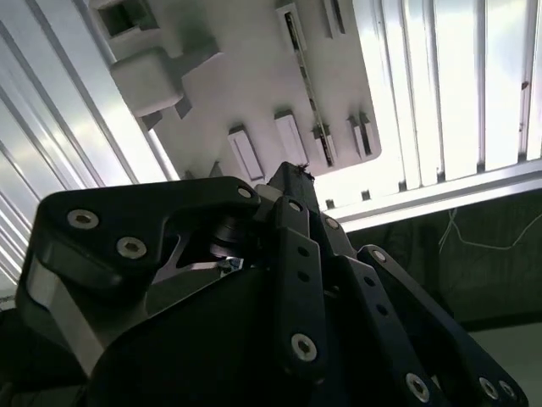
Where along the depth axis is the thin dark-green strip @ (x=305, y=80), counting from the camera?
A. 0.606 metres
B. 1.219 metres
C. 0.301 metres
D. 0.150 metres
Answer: C
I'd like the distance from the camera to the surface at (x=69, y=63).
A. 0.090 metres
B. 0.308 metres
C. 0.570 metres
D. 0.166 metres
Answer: B
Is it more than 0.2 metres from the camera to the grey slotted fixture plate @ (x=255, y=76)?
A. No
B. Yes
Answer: B
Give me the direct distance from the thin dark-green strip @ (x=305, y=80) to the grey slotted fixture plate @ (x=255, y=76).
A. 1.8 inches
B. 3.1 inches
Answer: A
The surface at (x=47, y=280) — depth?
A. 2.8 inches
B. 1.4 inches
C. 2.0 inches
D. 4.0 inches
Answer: A
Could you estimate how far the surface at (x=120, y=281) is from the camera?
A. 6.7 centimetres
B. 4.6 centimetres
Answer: A
